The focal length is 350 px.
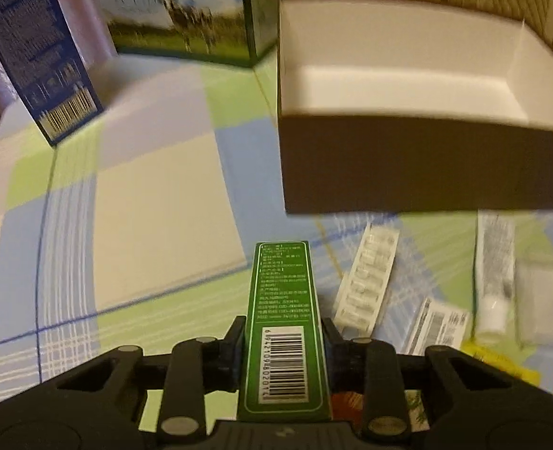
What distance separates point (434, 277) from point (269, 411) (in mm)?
250

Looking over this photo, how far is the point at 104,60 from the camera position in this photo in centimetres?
53.4

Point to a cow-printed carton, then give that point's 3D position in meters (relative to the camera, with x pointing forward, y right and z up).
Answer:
(184, 4), at (0.406, -0.127, 0.302)

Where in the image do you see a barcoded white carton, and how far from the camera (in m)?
(436, 327), 0.240 m

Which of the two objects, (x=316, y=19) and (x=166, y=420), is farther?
(x=316, y=19)

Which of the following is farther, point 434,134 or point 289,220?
point 289,220

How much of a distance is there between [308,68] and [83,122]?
0.318 meters

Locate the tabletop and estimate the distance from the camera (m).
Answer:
[150,203], 0.354 m

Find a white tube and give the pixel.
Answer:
(493, 270)

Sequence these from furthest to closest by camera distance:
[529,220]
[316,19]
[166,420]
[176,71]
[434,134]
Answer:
[176,71]
[316,19]
[529,220]
[434,134]
[166,420]

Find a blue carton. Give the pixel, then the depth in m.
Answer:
(32, 55), 0.311 m

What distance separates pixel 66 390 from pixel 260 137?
356mm

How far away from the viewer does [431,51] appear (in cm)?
42.0

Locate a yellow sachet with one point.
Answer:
(498, 360)

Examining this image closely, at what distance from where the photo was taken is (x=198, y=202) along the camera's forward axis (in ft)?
1.148

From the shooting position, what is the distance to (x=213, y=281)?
304 mm

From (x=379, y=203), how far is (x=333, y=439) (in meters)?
0.276

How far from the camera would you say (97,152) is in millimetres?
403

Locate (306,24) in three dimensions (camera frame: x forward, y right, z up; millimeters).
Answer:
(395, 36, 253)

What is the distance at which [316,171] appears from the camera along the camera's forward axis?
0.904 ft

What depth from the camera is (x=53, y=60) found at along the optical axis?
338 mm

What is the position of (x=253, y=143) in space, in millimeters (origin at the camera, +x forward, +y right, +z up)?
(388, -26, 90)

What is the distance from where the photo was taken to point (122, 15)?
1.498 ft
